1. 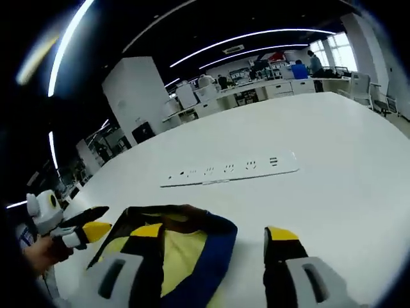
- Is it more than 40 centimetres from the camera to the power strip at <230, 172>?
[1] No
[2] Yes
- 1
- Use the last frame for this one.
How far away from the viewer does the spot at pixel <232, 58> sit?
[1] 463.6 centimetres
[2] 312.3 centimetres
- 1
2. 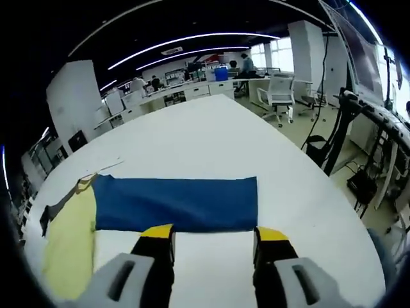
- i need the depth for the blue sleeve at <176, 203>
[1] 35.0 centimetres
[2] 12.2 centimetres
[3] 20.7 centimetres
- 3
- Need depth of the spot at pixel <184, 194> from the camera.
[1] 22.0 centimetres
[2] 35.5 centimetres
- 1
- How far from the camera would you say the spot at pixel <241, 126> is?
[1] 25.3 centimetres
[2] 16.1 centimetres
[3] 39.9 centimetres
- 3
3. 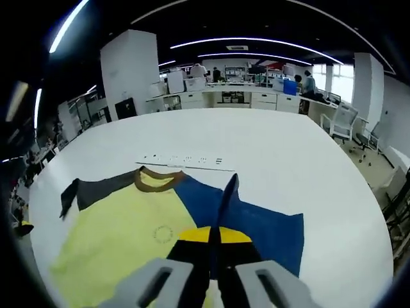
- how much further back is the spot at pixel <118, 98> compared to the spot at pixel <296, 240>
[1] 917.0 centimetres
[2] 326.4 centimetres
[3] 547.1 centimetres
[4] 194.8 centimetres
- 4
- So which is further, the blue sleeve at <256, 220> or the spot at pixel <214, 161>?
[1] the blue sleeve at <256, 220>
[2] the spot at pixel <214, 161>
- 2
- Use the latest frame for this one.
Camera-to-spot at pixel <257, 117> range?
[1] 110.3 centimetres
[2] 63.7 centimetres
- 2
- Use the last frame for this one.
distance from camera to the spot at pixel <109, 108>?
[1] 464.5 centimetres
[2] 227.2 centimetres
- 2
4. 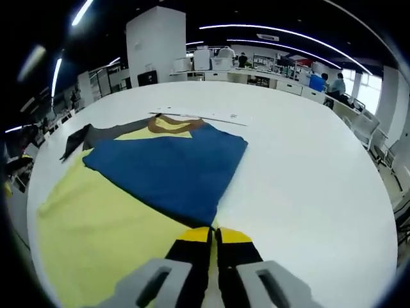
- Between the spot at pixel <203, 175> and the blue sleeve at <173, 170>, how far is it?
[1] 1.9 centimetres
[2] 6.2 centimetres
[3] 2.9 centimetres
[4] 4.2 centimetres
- 4
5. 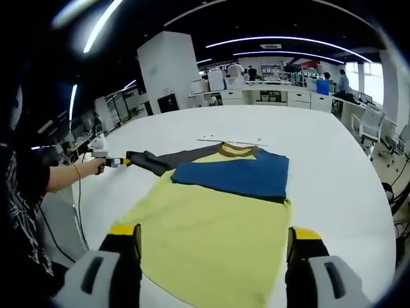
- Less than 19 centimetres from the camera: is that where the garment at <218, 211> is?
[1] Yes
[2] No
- 2
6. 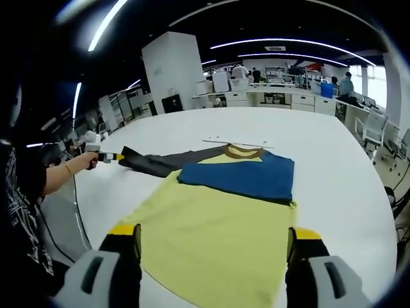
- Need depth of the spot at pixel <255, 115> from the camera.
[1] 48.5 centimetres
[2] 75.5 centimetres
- 2
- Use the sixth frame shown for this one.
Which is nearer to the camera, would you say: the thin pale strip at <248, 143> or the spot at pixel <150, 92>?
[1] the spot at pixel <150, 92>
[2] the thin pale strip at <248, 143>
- 2
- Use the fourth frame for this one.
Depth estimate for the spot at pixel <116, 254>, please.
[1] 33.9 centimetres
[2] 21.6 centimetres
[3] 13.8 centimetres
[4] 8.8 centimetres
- 4
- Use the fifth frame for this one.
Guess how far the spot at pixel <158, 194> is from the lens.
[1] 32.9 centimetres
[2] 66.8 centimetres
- 1
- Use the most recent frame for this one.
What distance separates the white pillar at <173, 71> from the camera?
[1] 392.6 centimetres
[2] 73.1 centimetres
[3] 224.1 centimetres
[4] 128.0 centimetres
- 3
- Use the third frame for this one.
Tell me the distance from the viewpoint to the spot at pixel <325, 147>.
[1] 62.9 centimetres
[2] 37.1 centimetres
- 2
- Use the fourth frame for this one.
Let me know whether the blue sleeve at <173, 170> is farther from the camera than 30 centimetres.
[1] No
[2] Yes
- 1
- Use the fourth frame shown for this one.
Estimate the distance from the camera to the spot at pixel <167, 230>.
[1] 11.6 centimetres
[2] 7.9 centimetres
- 1
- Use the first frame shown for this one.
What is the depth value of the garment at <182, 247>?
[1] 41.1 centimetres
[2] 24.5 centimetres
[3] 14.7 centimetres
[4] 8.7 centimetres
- 3
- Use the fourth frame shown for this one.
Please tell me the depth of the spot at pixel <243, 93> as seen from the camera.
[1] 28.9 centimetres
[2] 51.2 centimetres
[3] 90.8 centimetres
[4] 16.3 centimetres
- 2
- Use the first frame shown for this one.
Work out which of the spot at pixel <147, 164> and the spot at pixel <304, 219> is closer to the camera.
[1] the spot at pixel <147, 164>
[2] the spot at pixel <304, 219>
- 2
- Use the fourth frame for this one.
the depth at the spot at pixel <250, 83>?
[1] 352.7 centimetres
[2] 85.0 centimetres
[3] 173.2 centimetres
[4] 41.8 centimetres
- 1
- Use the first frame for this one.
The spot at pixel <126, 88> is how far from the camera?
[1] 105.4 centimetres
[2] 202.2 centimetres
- 2
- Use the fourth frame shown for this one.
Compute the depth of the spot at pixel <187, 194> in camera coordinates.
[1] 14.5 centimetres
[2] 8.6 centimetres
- 1
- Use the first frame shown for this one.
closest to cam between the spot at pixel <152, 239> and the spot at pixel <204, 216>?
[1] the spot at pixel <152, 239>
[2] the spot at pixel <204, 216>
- 1
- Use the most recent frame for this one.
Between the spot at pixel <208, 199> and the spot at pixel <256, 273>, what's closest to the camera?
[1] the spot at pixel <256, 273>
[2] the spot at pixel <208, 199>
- 1
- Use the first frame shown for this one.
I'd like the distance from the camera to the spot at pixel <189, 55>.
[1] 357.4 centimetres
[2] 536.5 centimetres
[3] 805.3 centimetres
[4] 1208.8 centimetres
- 1
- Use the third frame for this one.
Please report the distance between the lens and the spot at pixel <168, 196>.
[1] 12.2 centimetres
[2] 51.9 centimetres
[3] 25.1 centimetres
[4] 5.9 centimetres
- 3
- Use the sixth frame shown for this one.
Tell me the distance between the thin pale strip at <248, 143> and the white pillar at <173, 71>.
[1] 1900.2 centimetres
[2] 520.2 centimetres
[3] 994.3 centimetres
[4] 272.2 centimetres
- 4
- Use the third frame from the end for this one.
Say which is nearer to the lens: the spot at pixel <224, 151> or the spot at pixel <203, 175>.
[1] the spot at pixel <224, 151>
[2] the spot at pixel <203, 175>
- 2
